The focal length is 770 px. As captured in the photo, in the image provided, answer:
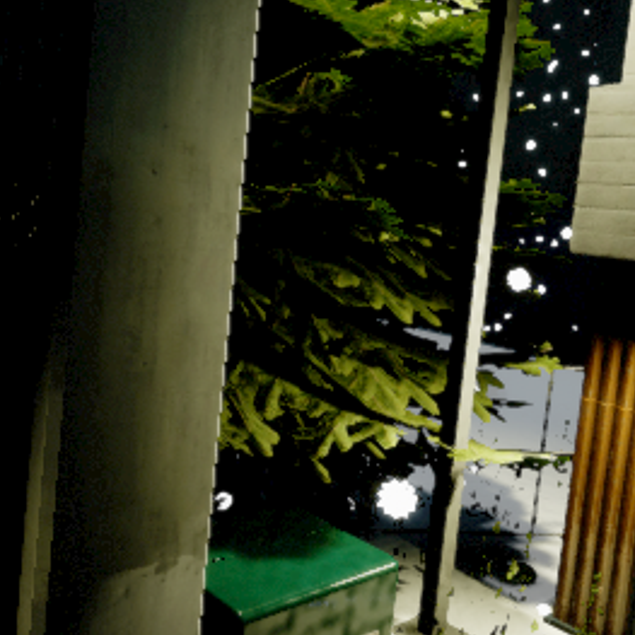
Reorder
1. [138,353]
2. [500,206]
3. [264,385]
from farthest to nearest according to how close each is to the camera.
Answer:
[500,206] > [264,385] > [138,353]

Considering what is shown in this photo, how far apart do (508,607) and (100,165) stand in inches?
233

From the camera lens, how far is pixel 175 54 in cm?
394

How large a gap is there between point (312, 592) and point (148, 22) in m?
3.50

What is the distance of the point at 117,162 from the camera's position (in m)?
3.84

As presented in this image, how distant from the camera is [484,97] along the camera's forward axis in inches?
239

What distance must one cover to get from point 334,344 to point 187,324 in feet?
9.97

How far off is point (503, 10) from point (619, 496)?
429 cm

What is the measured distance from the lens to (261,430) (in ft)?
20.0

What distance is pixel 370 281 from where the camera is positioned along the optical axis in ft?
24.5

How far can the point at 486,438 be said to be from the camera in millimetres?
13306

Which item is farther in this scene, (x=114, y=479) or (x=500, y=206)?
(x=500, y=206)

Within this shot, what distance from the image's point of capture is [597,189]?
21.8ft

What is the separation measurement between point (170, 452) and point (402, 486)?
226cm

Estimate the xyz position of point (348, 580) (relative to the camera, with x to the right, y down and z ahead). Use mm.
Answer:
(231, 1739, 5229)

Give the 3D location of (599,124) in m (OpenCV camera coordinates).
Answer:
(2.53, -1.73, 6.61)

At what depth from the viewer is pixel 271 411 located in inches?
250

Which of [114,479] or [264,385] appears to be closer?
[114,479]

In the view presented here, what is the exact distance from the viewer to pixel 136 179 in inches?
154

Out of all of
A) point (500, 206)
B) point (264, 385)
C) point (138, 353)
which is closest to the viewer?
point (138, 353)

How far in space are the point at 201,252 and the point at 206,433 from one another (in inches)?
40.4

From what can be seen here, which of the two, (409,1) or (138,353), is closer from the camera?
(138,353)

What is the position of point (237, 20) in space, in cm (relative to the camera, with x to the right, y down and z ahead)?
(-41, -160, 414)
